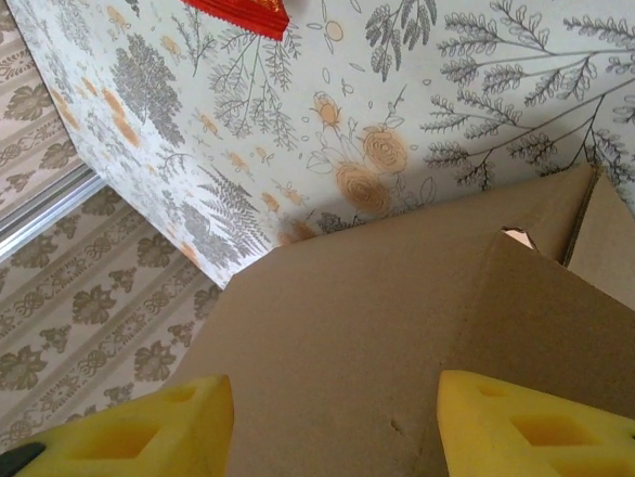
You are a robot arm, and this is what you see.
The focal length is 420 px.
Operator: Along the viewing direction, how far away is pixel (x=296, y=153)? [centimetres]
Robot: 27.8
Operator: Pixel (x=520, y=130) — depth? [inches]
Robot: 6.4
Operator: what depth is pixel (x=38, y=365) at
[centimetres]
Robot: 68.1
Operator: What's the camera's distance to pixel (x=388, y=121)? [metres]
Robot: 0.206
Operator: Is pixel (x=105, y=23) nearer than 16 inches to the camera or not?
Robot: yep
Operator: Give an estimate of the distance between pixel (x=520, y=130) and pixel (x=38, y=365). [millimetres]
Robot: 776
